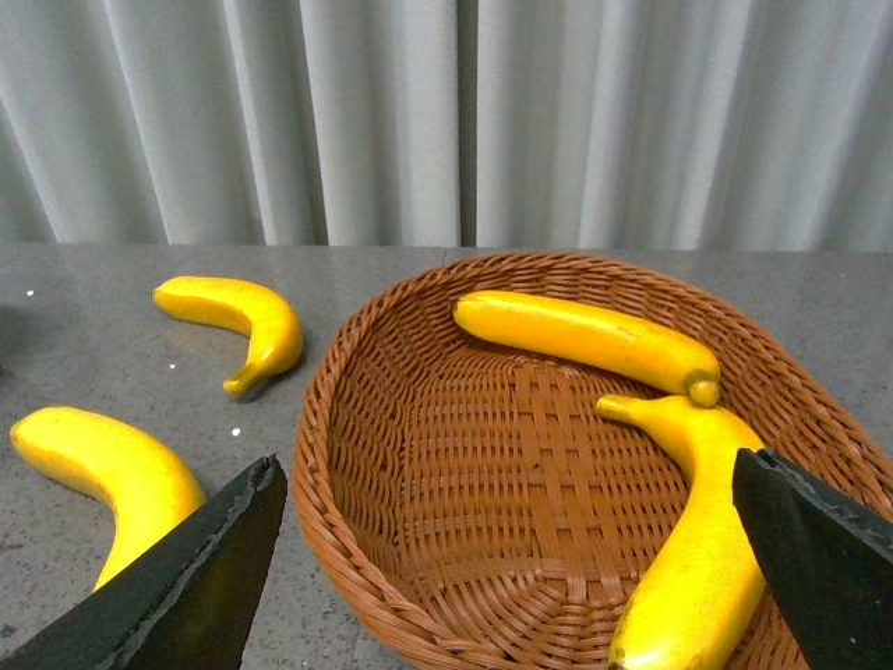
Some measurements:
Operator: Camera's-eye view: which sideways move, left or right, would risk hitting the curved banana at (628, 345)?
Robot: right
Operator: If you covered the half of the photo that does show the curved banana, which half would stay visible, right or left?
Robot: left
